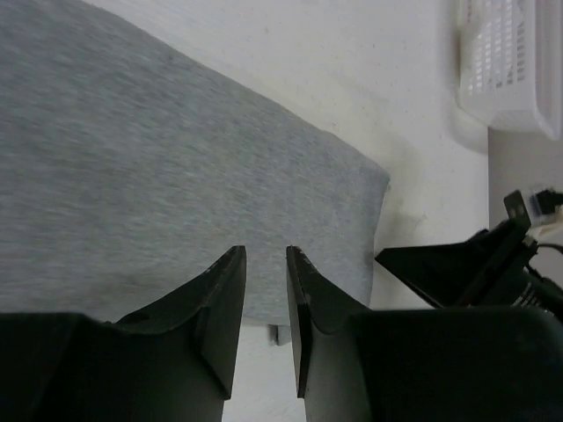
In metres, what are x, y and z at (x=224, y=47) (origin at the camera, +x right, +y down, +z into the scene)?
(-0.036, -0.119, 0.242)

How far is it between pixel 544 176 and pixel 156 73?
723mm

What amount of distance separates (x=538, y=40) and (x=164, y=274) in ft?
2.61

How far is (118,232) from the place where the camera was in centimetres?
18.7

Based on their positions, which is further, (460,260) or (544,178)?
(544,178)

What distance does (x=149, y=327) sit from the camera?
64 mm

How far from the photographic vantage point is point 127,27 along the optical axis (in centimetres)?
18.8

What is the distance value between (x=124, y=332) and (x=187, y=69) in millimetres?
202

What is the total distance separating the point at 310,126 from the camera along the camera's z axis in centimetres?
28.9

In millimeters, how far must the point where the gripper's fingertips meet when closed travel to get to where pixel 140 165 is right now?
95

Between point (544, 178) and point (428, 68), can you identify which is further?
point (544, 178)

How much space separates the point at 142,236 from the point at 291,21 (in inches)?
8.64

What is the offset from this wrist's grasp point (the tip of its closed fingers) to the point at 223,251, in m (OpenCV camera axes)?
(-0.030, 0.007, 0.082)

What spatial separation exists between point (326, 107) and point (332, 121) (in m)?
0.01

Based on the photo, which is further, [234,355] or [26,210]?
[26,210]

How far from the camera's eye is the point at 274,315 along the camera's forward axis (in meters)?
0.26

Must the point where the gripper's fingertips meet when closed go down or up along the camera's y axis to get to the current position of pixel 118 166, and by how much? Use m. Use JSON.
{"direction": "up", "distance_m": 0.044}

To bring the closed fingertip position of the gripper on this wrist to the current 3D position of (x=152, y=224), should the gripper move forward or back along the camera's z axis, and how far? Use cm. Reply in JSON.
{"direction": "forward", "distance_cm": 4.8}

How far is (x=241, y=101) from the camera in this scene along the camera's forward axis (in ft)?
0.78

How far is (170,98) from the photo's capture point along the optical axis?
206mm

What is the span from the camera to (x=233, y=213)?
23.9 cm

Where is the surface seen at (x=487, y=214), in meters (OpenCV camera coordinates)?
(0.409, -0.002, 0.653)

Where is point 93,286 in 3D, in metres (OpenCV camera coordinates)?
(-0.097, 0.037, 0.182)

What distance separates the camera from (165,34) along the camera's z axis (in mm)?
212

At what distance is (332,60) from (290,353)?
271 millimetres

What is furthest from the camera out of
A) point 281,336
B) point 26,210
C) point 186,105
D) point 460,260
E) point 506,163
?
point 506,163

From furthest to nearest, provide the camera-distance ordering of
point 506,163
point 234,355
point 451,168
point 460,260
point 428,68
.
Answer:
1. point 506,163
2. point 451,168
3. point 428,68
4. point 460,260
5. point 234,355
